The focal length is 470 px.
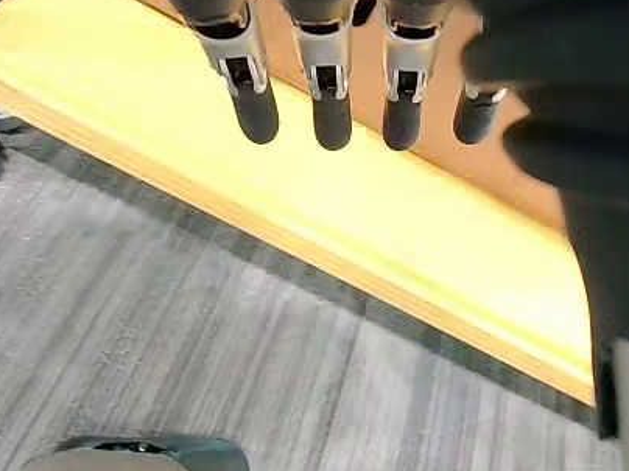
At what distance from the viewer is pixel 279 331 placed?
57.9cm

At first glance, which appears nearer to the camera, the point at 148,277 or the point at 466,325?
the point at 466,325

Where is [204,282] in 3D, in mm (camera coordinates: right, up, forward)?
(-125, -54, 573)

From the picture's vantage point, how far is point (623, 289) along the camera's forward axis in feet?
0.17

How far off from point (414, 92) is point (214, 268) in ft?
1.52

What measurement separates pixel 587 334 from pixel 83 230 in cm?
56.0

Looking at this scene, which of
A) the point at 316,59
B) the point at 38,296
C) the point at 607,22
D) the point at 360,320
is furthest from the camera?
the point at 360,320

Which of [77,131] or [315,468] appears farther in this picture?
[315,468]

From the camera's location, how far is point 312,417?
559mm

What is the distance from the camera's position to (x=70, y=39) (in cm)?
40.9

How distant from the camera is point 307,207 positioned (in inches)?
16.83

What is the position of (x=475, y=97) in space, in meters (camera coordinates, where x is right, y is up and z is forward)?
(0.048, 0.041, 0.133)

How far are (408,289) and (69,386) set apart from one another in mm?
344

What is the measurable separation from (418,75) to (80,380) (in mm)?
485

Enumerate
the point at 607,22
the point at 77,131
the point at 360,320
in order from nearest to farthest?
the point at 607,22 < the point at 77,131 < the point at 360,320

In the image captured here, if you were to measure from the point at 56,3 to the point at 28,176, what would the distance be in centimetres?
21.1

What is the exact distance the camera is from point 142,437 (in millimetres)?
504

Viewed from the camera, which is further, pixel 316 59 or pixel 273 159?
pixel 273 159

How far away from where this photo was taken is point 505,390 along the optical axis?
647mm

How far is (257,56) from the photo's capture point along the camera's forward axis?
140 millimetres

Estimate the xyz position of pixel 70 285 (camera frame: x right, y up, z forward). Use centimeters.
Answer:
(-24.9, -5.1, 53.1)

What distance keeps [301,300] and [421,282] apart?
20.3cm

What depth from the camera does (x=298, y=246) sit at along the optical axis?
43.9cm
